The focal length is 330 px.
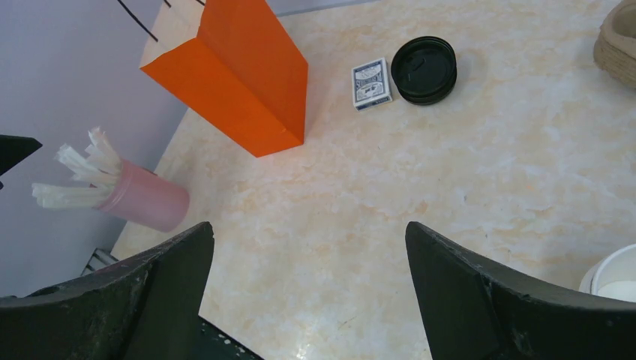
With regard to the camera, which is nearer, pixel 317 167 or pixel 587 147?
pixel 587 147

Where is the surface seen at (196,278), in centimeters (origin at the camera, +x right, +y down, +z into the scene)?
(-4.7, 3.7, 12.4)

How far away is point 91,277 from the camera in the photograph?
8.4 centimetres

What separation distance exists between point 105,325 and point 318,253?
1.441 feet

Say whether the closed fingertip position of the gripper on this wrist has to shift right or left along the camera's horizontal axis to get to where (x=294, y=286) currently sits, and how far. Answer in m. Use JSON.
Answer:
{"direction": "left", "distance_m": 0.033}

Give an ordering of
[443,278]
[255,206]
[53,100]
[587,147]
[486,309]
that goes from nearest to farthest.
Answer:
1. [486,309]
2. [443,278]
3. [587,147]
4. [255,206]
5. [53,100]

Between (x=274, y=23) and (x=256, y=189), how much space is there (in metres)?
0.31

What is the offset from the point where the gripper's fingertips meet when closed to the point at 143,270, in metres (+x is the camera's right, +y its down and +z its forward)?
(-0.044, 0.003, -0.061)

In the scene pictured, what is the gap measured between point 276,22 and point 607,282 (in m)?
0.60

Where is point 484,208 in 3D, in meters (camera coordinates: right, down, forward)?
(0.213, 0.033, 0.413)

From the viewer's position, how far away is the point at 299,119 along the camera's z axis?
0.61 m

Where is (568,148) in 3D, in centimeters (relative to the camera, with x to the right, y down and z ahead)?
(30.8, -4.2, 39.4)

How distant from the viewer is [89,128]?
0.74 m

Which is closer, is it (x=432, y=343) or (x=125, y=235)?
(x=432, y=343)

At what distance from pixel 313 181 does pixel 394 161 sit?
14.5 cm

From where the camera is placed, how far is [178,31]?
0.43 m

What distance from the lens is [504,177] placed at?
41.6 centimetres

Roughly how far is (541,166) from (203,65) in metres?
0.46

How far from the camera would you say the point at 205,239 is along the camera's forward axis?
134 millimetres

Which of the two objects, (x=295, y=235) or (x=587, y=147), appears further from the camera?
(x=295, y=235)

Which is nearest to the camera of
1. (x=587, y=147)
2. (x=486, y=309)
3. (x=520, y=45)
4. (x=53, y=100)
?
(x=486, y=309)

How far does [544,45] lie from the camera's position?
464 mm

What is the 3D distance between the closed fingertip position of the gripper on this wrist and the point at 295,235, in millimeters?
394

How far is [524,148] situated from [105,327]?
1.560 feet

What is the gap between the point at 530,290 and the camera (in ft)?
0.24

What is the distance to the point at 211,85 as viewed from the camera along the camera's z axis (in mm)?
472

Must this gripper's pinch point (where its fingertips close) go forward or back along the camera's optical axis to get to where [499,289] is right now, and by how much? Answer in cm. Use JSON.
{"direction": "back", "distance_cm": 7.3}
